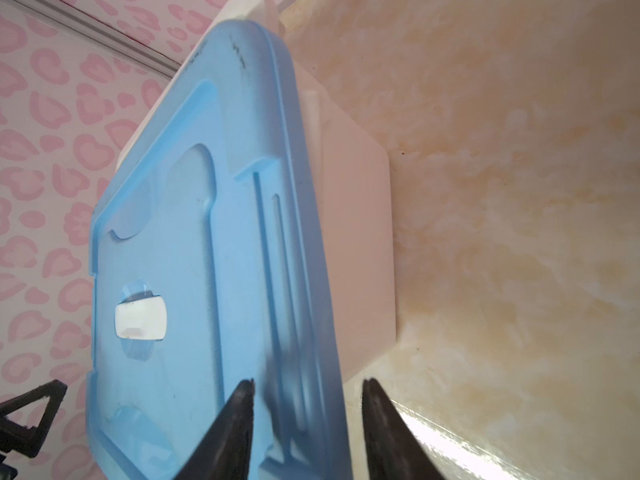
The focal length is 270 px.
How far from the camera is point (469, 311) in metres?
0.209

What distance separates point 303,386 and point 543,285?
0.588 ft

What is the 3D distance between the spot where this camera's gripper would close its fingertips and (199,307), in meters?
0.061

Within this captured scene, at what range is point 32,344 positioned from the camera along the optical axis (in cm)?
52.6

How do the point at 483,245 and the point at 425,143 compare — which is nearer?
the point at 483,245

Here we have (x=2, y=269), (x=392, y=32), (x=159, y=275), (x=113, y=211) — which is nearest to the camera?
(x=159, y=275)

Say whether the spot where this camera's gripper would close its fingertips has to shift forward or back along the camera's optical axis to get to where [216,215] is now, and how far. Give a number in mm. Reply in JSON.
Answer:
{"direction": "forward", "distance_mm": 23}

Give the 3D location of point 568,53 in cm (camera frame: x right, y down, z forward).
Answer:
(16.0, -11.3, 18.4)

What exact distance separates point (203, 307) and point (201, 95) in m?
0.095

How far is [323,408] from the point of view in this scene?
8.2 centimetres

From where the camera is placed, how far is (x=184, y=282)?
0.133m

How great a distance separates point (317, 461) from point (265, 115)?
107mm

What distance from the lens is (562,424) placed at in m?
0.171

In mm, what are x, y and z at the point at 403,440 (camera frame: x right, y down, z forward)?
(20, 46, 67)

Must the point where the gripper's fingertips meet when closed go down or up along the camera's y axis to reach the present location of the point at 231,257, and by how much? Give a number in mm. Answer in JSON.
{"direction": "up", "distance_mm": 44}

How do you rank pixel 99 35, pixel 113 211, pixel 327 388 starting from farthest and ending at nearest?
pixel 99 35 > pixel 113 211 > pixel 327 388

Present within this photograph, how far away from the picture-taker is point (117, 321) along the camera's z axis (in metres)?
0.203

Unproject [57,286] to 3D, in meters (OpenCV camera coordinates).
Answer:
(-0.568, 0.093, 0.546)

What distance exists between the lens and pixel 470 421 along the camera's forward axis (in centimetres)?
20.3

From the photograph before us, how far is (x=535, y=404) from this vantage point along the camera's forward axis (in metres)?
0.180

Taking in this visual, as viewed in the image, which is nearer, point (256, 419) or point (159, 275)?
point (256, 419)

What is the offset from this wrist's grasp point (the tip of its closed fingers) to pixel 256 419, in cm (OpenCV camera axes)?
(-1.7, 0.9, 0.0)

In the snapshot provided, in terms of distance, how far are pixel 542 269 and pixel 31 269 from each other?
80.6cm

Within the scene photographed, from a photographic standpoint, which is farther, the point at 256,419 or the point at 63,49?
the point at 63,49

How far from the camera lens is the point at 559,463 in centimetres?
17.1

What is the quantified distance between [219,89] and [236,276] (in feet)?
0.242

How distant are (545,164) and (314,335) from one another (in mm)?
196
